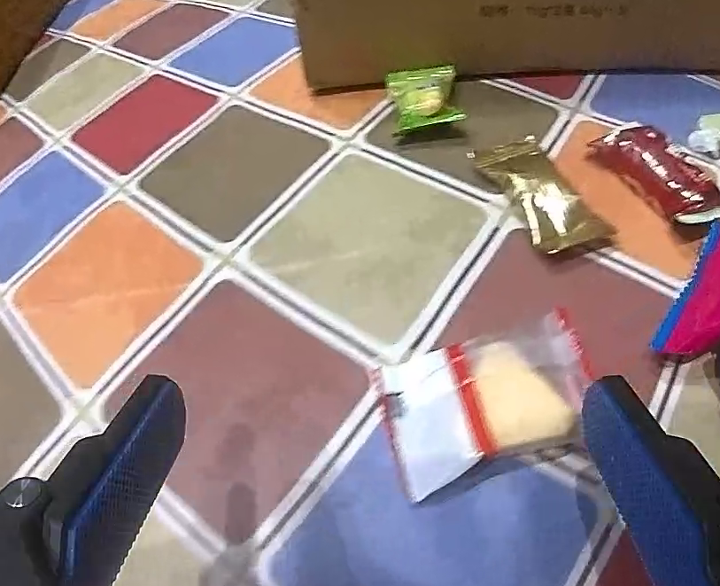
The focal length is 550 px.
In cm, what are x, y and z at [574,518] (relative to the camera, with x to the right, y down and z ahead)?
(5.6, 6.1, 12.8)

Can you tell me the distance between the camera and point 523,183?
187mm

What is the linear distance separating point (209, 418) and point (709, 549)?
0.14 metres

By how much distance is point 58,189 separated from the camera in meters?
0.23

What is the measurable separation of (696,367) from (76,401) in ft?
0.66

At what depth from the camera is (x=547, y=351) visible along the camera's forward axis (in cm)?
15.0

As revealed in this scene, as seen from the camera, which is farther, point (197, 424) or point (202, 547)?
point (197, 424)

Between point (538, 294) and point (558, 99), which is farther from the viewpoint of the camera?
point (558, 99)

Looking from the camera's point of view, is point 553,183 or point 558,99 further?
point 558,99

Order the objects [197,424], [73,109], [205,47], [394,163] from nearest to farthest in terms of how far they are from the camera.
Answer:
[197,424] < [394,163] < [73,109] < [205,47]

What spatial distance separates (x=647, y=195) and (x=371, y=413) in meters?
0.13

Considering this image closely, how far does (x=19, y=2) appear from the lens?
324 mm

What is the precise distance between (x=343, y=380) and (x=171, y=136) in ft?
0.51

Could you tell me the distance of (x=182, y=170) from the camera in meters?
0.23

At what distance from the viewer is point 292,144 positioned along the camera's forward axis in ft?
0.75

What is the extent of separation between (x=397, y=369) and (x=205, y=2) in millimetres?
320

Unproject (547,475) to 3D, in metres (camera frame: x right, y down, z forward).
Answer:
(0.050, 0.051, 0.137)

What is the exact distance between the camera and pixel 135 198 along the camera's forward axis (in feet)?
0.72

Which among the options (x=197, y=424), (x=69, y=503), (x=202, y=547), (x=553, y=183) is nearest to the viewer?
(x=69, y=503)

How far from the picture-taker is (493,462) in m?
0.14

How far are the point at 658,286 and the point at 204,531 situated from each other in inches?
6.38

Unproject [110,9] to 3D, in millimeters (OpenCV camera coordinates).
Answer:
(-209, -225, 369)

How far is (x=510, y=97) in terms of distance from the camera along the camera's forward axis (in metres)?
0.23
